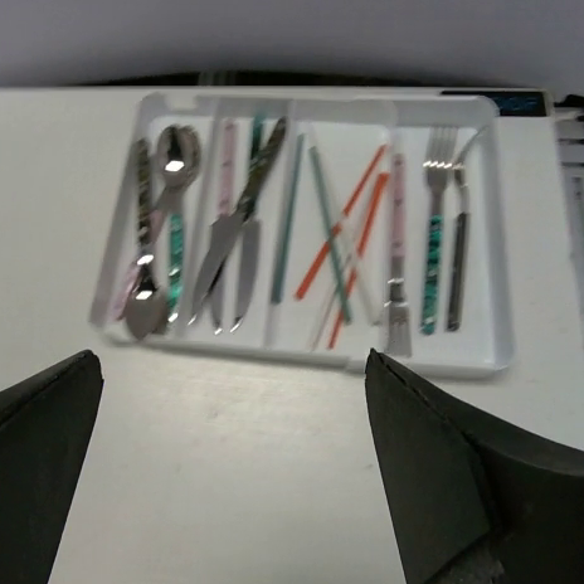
<question>In which direction and by how much should the end effector translate sideways to align with the tray at 454,365? Measure in inches.</question>
<answer>About 7.1 in right.</answer>
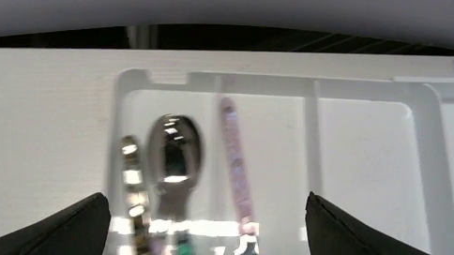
<question>In which direction and by how much should the end effector translate sideways to align with the tray at 362,167? Measure in inches.</question>
<answer>About 5.0 in right.</answer>
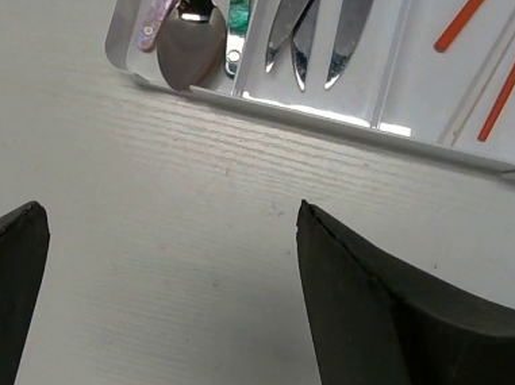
<question>In which direction and by how much should the end effector translate sideways to align with the tray at 425,29? Measure in inches.</question>
<answer>About 5.5 in right.</answer>
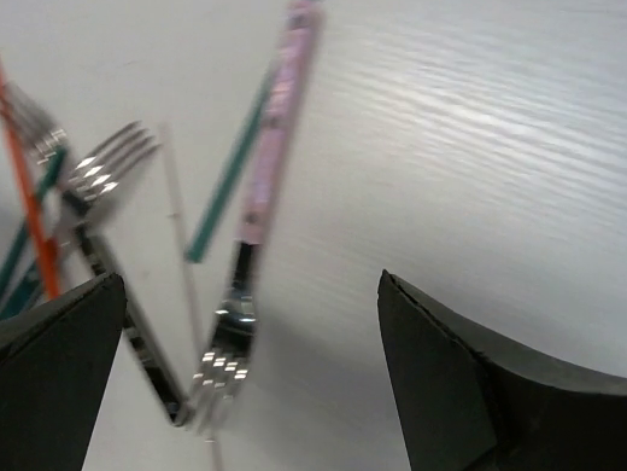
<question>In which direction and by how much should the end effector translate sideways to align with the pink-handled fork at 273,166? Measure in inches.</question>
<answer>About 0.3 in right.</answer>
